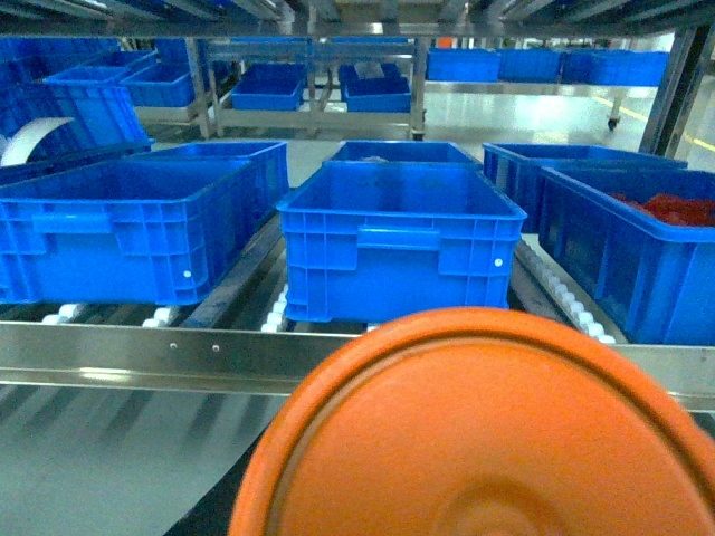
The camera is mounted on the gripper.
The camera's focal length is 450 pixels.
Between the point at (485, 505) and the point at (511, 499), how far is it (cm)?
0.5 centimeters

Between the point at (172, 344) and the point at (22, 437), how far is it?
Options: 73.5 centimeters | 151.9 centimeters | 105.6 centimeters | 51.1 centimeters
73.5 centimeters

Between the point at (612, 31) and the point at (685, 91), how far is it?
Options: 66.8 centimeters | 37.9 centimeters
37.9 centimeters

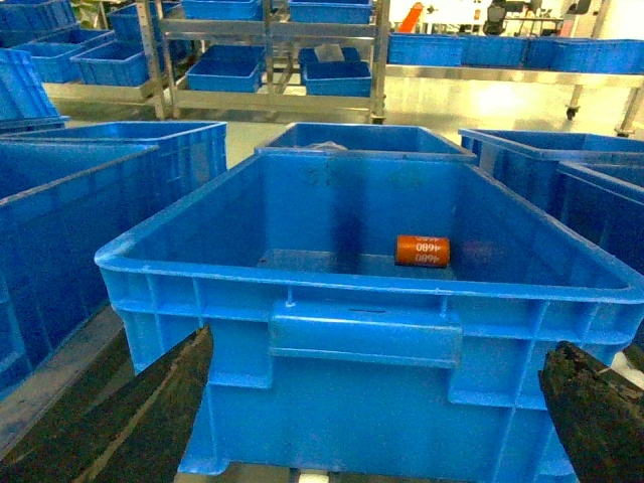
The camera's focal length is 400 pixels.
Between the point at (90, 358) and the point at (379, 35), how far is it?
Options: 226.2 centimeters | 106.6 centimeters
226.2 centimeters

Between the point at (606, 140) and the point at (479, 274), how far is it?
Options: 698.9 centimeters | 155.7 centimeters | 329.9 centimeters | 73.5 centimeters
73.5 centimeters

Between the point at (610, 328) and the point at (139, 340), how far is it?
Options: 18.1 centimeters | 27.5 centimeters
27.5 centimeters

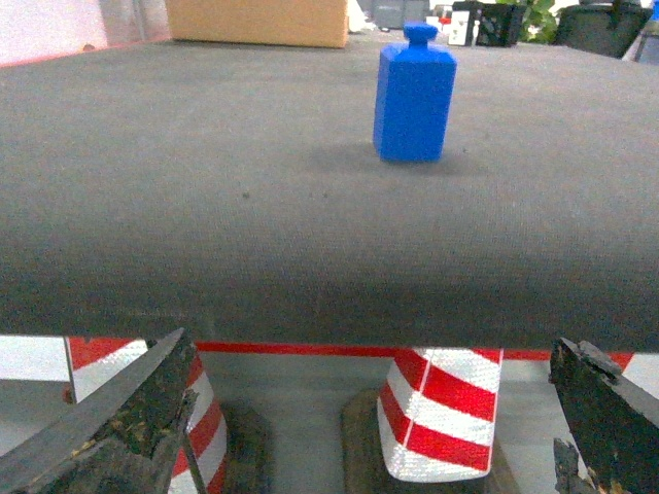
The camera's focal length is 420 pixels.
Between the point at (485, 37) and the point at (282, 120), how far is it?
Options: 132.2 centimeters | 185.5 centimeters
132.2 centimeters

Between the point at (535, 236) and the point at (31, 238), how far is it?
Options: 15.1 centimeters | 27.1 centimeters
27.1 centimeters

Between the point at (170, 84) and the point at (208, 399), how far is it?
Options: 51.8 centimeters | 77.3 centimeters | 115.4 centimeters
51.8 centimeters

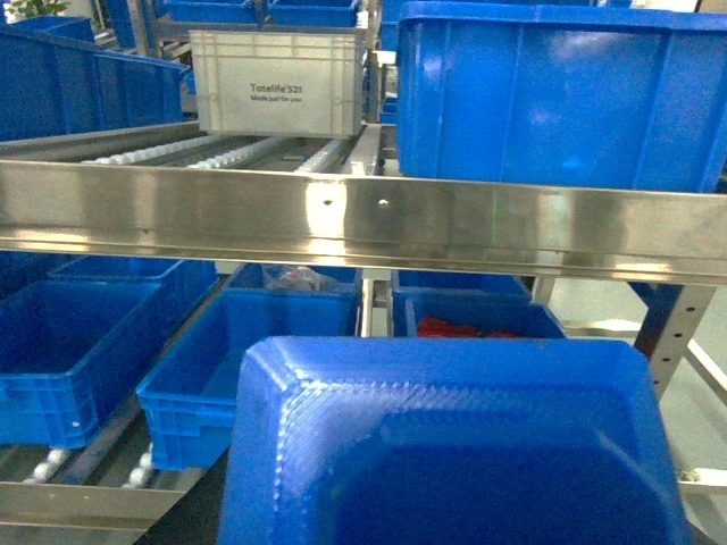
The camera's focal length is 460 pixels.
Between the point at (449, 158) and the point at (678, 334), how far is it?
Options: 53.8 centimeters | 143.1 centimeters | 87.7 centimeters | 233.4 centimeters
53.8 centimeters

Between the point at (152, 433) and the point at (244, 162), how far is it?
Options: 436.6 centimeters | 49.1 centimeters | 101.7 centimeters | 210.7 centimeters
49.1 centimeters

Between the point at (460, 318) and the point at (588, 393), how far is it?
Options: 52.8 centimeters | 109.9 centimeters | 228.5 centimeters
109.9 centimeters

